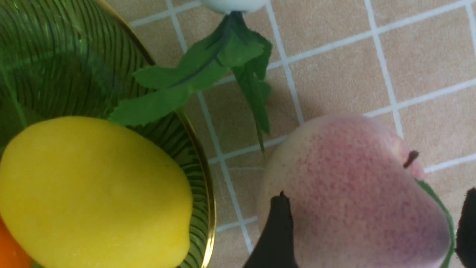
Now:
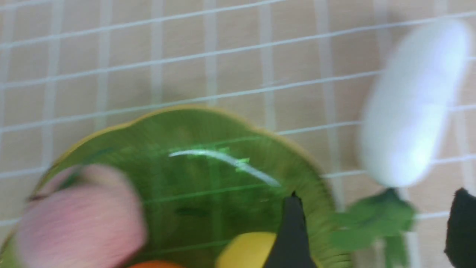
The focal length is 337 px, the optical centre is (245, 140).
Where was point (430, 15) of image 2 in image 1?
out of view
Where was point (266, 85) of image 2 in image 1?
out of view
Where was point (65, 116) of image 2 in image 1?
out of view
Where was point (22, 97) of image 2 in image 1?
out of view
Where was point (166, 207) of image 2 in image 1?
out of view
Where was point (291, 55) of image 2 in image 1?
out of view
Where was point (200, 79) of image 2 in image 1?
out of view
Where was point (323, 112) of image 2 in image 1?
out of view
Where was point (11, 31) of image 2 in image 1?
out of view
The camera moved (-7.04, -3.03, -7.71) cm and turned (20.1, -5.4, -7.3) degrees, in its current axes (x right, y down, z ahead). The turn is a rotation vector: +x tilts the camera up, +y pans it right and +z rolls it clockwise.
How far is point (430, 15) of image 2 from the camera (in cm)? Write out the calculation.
In image 1: out of view, so can't triangulate
Estimated depth: about 27.6 cm
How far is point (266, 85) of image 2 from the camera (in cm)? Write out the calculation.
In image 1: out of view, so can't triangulate
Estimated depth: about 28.0 cm
